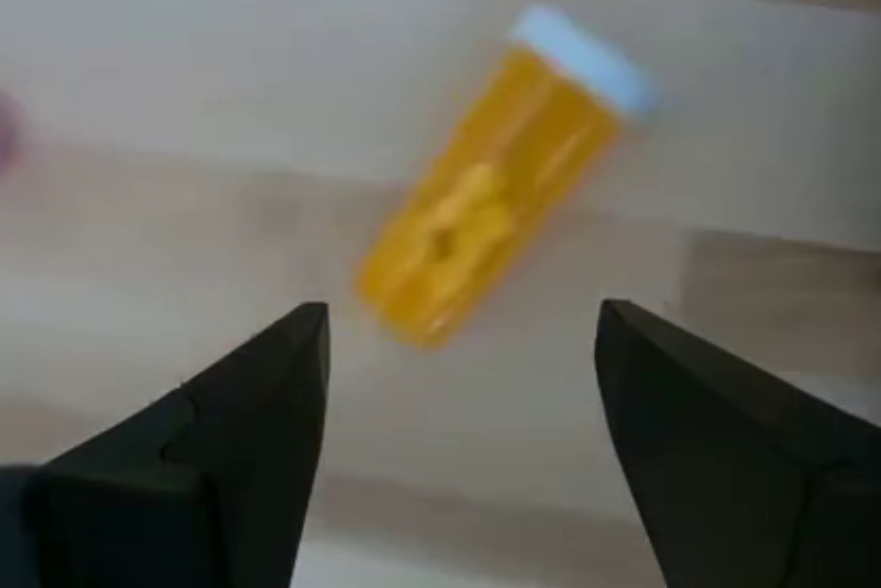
Along the gripper's own axes, the orange bottle is offset from the fingertips by 1 centimetre to the right, 2 centimetres up and 3 centimetres forward.
